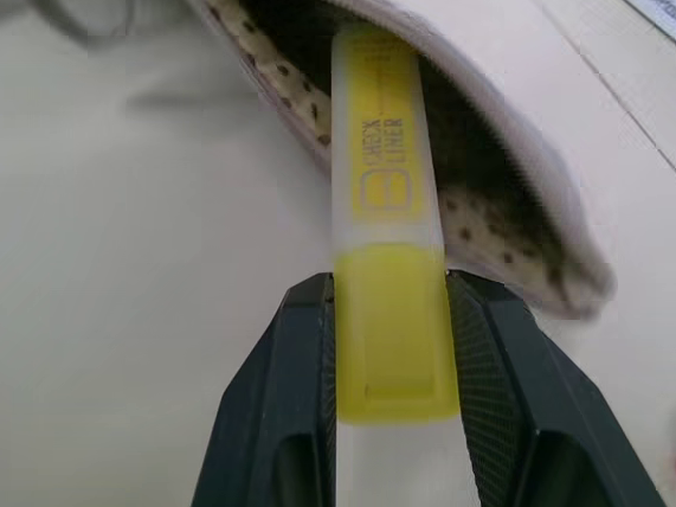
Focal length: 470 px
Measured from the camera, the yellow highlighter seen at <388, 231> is ten centimetres away.
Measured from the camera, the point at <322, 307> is eight centimetres away.
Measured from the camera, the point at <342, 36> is thirteen centimetres away.
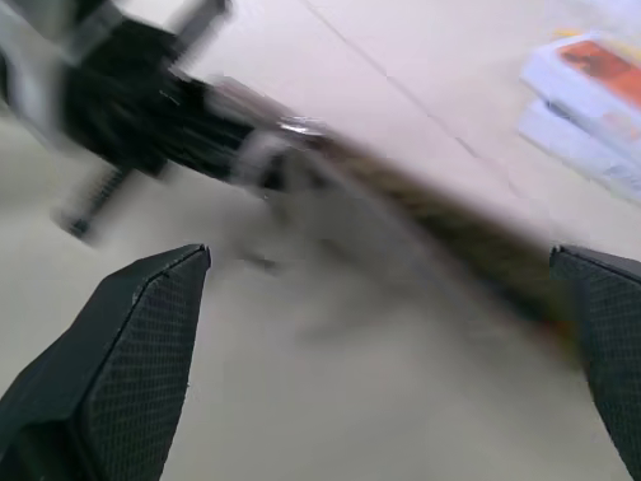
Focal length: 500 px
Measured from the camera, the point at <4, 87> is twenty centimetres away.
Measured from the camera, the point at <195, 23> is twenty-one centimetres away.
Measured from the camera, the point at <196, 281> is ten centimetres away.
